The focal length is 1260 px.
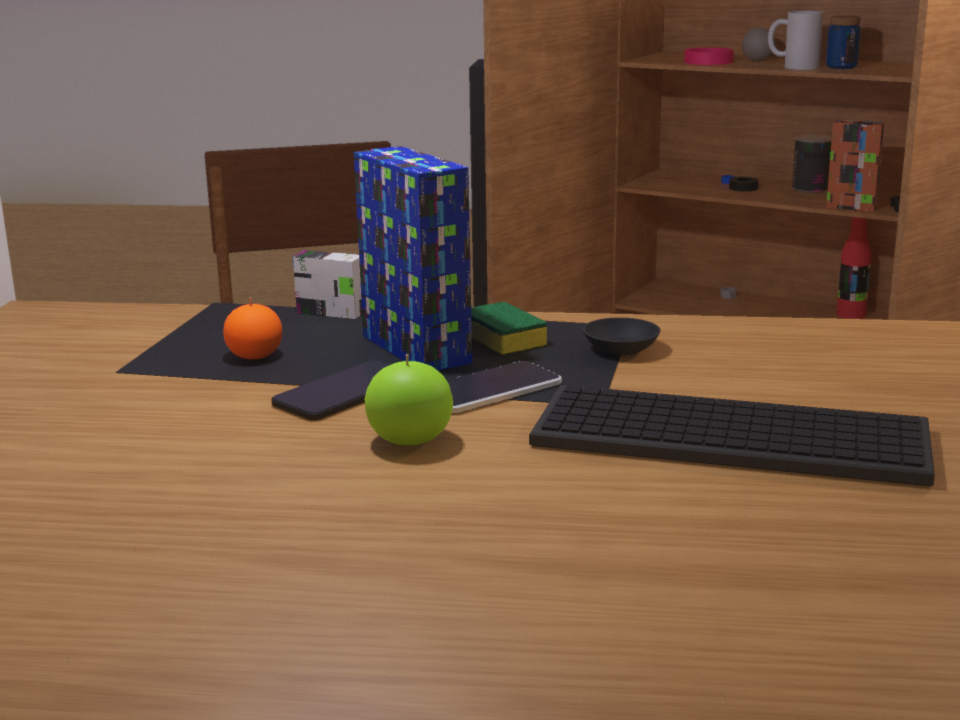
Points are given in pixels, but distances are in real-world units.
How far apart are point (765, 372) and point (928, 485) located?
29.7 centimetres

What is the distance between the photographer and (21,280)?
4.925 meters

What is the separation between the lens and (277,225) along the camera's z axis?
2880 millimetres

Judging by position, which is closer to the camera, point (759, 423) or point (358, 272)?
point (759, 423)

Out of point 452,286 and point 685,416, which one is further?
point 452,286

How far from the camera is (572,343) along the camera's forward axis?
144.7 cm

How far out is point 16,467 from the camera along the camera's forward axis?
1151 mm

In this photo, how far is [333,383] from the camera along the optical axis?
1315 mm

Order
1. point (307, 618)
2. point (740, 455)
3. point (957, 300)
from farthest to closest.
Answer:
point (957, 300) → point (740, 455) → point (307, 618)

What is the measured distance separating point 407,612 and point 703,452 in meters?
0.351

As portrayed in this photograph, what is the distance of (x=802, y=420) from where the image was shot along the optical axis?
118.1cm

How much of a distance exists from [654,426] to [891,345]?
15.93 inches

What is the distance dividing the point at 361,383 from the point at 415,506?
10.93 inches

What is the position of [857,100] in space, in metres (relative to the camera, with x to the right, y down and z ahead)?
(0.773, -0.531, 2.571)

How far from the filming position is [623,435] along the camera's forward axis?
1154 mm

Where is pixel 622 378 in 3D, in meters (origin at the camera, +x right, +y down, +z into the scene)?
(0.152, 0.020, 1.341)

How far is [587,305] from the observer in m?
2.683

